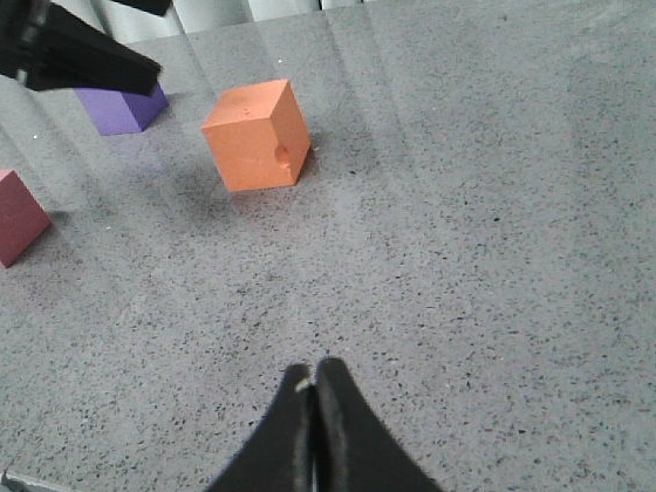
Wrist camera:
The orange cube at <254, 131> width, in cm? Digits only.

8.3

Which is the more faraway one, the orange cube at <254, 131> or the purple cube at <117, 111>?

purple cube

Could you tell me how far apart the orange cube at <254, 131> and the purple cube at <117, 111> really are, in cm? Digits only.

25.3

